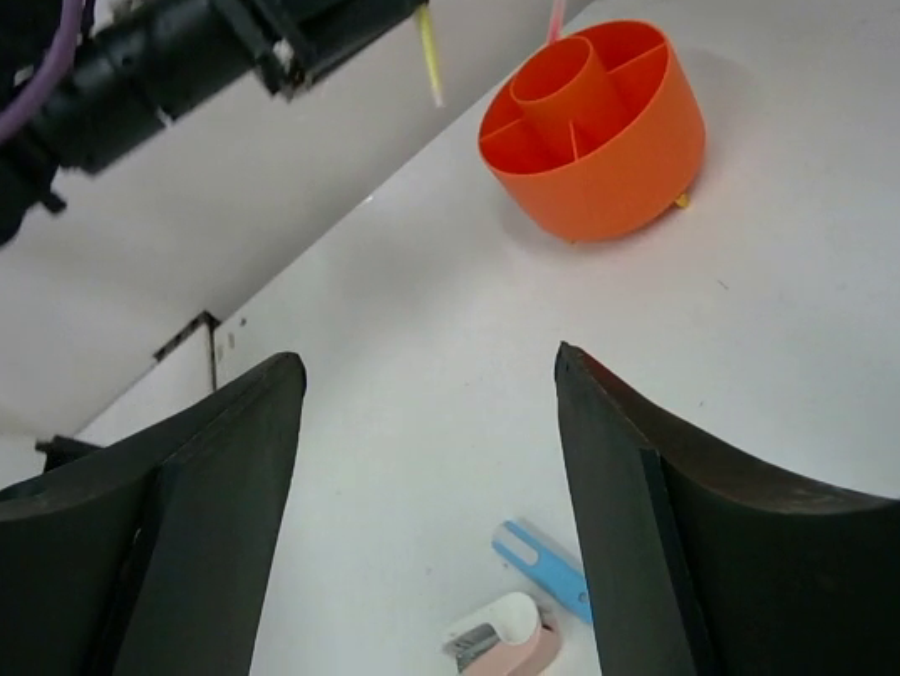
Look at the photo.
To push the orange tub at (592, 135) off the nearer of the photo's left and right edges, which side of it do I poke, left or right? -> left
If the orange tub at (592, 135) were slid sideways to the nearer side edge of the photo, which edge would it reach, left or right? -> right
